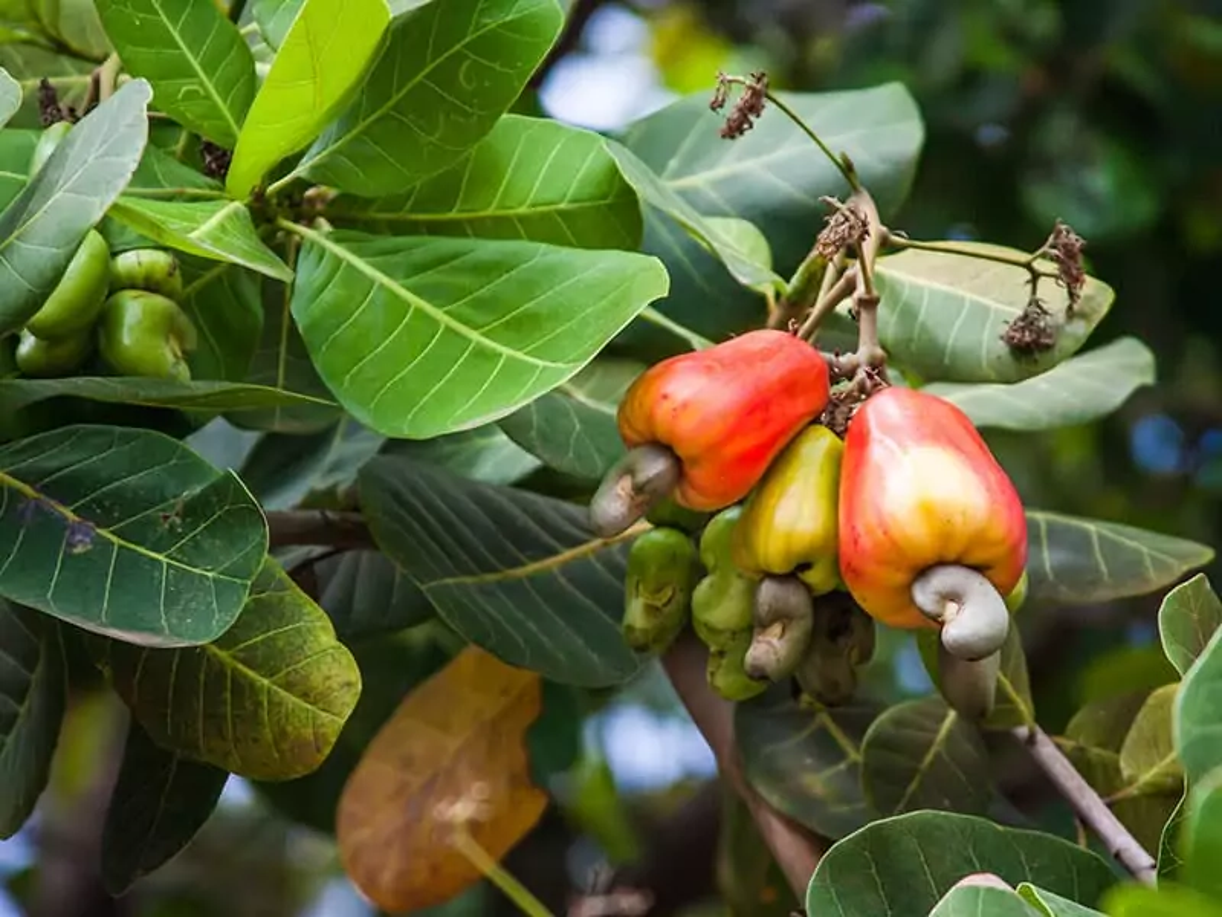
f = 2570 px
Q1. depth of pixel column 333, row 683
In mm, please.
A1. That's 868 millimeters.

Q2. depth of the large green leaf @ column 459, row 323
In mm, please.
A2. That's 869 millimeters.

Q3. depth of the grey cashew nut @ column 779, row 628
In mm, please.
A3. That's 849 millimeters.

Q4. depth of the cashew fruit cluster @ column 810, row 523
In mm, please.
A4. That's 838 millimeters.

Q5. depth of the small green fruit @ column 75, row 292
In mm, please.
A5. That's 846 millimeters.

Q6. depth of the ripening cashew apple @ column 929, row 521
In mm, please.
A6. That's 793 millimeters.

